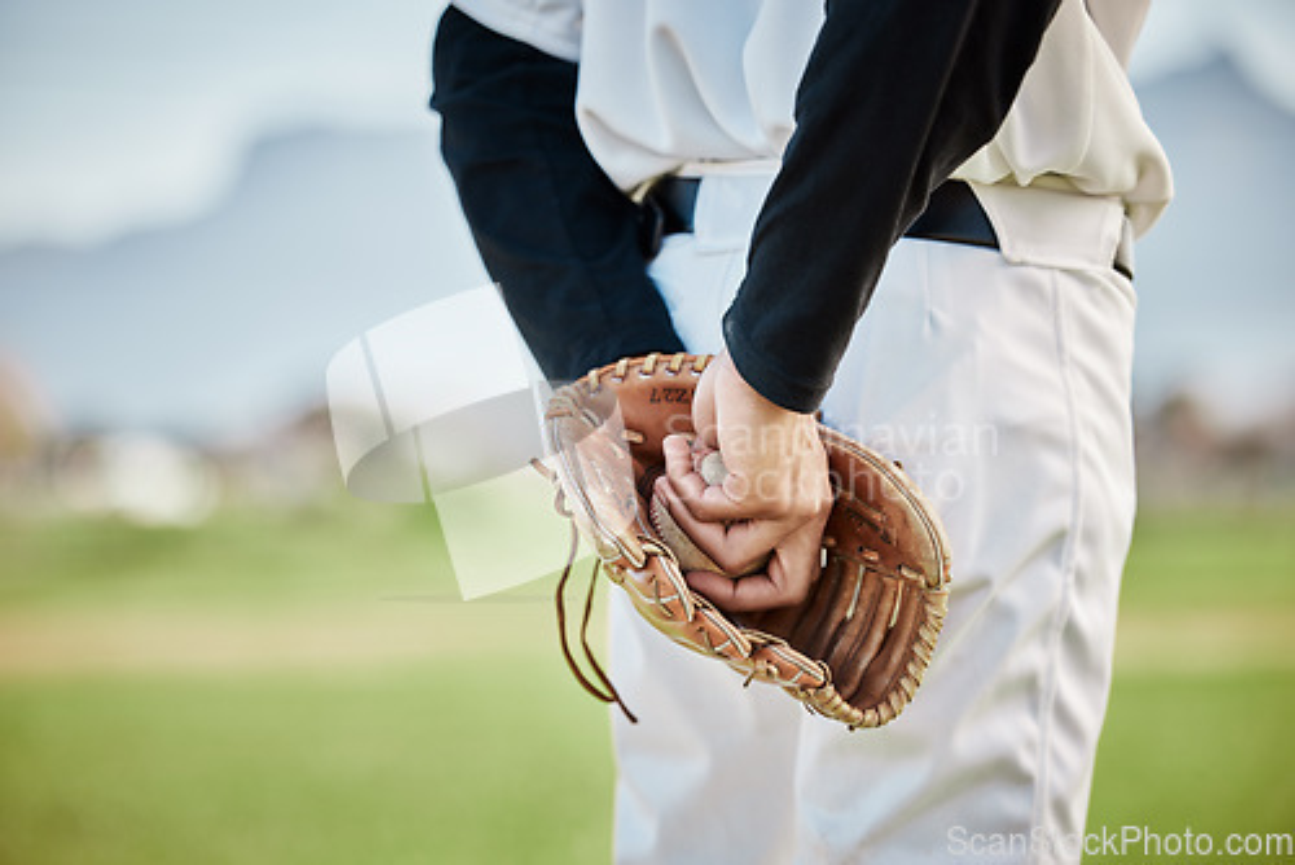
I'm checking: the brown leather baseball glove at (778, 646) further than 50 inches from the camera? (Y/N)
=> N.
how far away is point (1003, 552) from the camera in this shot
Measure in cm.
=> Depth: 83.2 centimetres.
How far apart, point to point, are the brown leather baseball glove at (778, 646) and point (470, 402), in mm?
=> roughly 318 millimetres
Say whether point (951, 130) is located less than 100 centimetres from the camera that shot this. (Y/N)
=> Y.
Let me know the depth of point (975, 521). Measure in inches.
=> 32.9 inches from the camera.
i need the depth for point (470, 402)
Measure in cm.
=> I'd say 102.0 centimetres.
